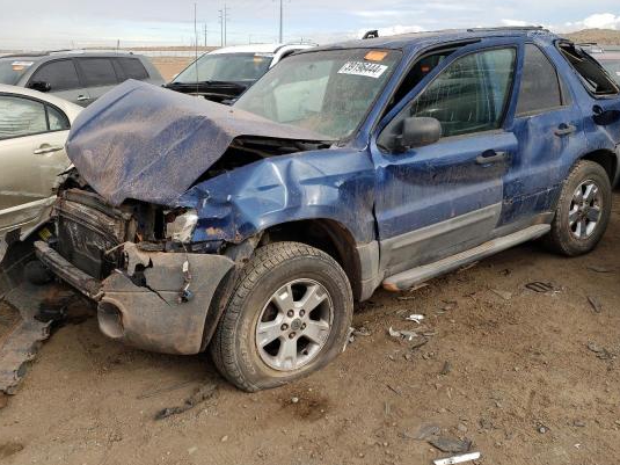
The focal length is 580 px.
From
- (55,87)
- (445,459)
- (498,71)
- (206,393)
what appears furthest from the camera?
(55,87)

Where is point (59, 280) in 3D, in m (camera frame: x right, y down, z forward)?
(-1.55, 0.29, 3.66)

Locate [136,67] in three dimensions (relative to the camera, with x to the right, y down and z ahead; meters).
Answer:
(-2.93, -2.77, 9.82)

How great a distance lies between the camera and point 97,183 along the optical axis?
3184mm

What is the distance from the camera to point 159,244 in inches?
114

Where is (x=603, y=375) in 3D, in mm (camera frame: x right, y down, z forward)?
(1686, 820, 3298)

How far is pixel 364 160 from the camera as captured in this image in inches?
130

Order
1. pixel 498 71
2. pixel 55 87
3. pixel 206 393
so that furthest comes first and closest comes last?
pixel 55 87
pixel 498 71
pixel 206 393

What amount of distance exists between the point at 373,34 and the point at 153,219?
2.75 m

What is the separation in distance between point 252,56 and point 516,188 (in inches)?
259

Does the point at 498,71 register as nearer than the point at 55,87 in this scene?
Yes

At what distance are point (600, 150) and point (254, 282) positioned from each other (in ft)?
11.3

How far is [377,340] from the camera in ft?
12.2

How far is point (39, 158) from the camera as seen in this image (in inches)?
205

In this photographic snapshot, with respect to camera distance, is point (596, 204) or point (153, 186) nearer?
point (153, 186)

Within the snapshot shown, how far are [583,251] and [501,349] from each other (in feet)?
6.08

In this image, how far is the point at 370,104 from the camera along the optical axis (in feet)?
11.5

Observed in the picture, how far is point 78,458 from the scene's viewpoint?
109 inches

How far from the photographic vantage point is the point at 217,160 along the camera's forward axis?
3.02 meters

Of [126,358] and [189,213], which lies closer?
[189,213]

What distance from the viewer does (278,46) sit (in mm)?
9945

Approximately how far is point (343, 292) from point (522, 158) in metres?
1.79

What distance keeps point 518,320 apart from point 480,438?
134 cm
